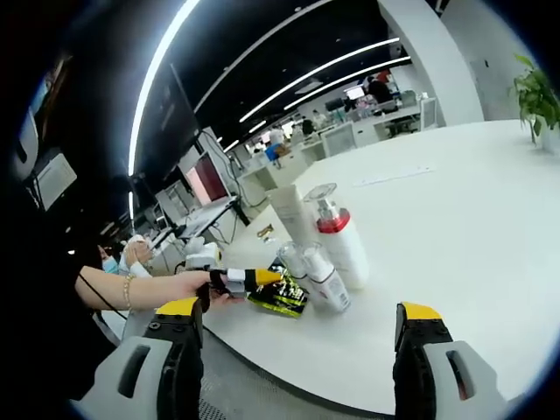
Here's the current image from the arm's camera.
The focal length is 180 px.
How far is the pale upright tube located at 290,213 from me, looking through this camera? 24.1 centimeters
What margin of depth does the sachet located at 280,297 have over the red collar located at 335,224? 10.5 centimeters
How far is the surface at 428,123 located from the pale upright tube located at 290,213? 195.3 centimeters
